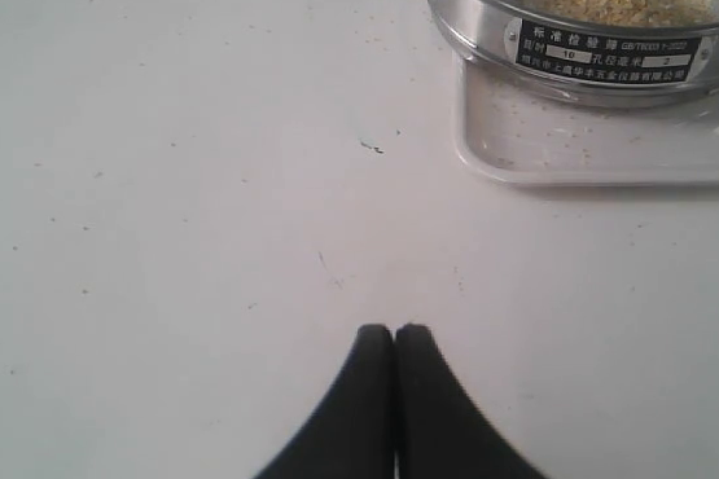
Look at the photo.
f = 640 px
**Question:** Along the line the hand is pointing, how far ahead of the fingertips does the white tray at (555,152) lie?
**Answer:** 0.191 metres

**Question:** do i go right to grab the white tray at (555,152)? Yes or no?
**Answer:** Yes

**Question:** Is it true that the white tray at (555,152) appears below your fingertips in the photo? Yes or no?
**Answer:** No

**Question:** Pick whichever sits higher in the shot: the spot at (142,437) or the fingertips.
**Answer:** The fingertips

